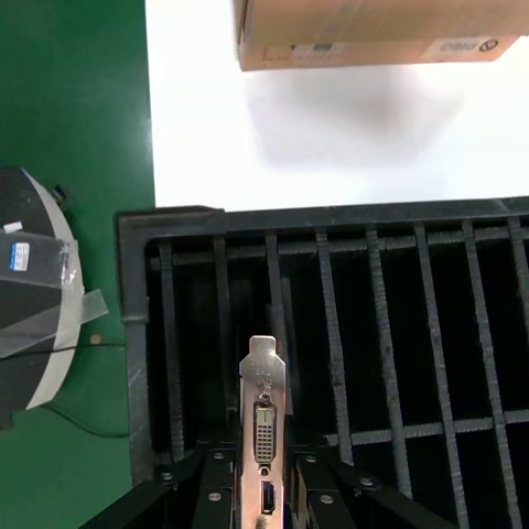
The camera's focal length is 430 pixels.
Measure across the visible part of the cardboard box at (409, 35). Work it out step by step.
Physical span ~ 30.6 cm
Opposite edges: (238, 35), (521, 35)
Apparent span = 521 - 238 = 283 px
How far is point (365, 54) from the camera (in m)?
0.466
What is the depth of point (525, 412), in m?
0.319
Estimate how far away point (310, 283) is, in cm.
40.9
